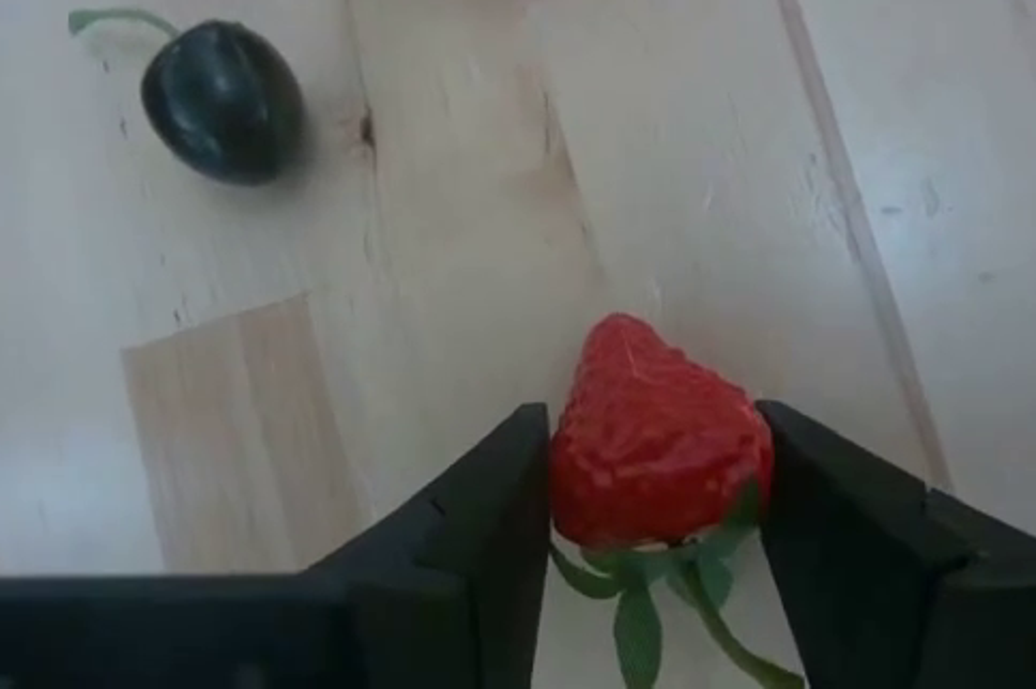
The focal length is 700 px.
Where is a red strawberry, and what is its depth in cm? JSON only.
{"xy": [660, 446], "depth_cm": 8.2}
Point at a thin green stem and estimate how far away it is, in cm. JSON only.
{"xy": [750, 660], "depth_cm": 11.0}
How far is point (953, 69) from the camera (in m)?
0.112
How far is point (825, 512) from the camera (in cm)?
7.8
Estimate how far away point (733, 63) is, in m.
0.117
